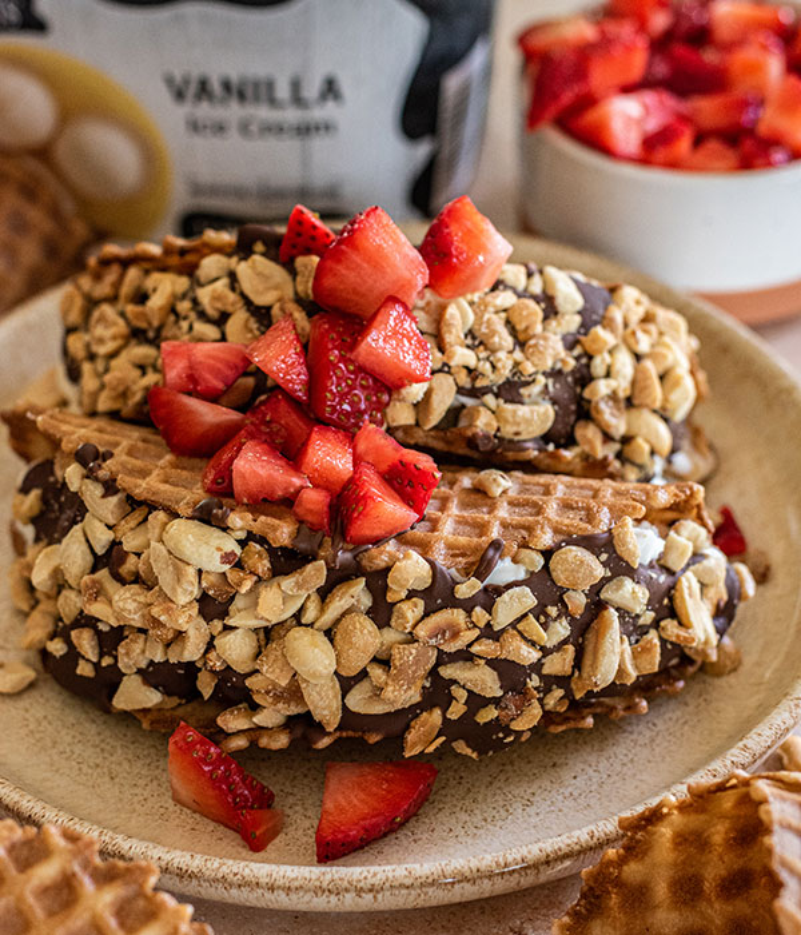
Input: how long is the thing, the red strawberry at (220, 788)
[millimeters]
Output: Roughly 25 mm at its longest.
Input: What would you say the width of the red strawberry at (220, 788) is (millimeters)?
Output: The red strawberry at (220, 788): about 11 mm.
Input: What is the depth value of the red strawberry at (220, 788) (millimeters)?
Output: 304 mm or so.
